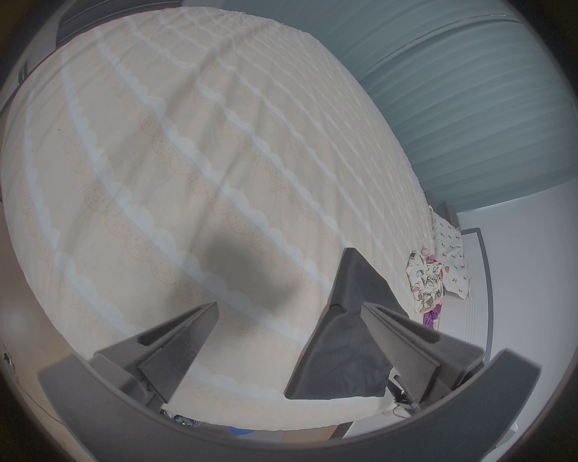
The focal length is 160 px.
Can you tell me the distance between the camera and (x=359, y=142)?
0.367 metres

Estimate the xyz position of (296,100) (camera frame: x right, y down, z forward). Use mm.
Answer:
(16, -248, 245)

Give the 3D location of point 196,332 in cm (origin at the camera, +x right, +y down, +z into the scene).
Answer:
(-4.7, 5.2, 6.4)

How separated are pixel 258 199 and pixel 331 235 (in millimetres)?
117

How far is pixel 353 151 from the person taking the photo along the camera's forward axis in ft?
1.076

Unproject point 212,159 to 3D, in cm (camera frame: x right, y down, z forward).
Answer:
(-7.7, -7.2, 14.0)

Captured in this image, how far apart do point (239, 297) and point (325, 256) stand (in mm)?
122

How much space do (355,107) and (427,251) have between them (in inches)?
28.16

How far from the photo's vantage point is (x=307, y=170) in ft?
0.716

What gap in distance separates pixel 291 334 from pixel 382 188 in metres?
0.422

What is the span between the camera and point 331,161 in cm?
26.0

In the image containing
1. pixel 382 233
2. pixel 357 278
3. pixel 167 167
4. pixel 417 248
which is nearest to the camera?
pixel 167 167

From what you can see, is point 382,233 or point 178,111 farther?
point 382,233

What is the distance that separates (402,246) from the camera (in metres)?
0.415

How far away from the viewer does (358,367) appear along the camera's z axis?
7.76 inches

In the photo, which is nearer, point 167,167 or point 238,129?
point 167,167

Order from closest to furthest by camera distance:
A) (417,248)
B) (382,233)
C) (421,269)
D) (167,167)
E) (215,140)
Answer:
(167,167) → (215,140) → (382,233) → (421,269) → (417,248)

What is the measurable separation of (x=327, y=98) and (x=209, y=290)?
479 millimetres

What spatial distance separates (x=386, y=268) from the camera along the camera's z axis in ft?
1.052

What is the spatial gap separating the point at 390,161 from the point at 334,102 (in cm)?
34.7

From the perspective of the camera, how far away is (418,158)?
1.113 meters

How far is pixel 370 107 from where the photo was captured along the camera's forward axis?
62.8 cm

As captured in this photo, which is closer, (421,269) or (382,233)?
(382,233)
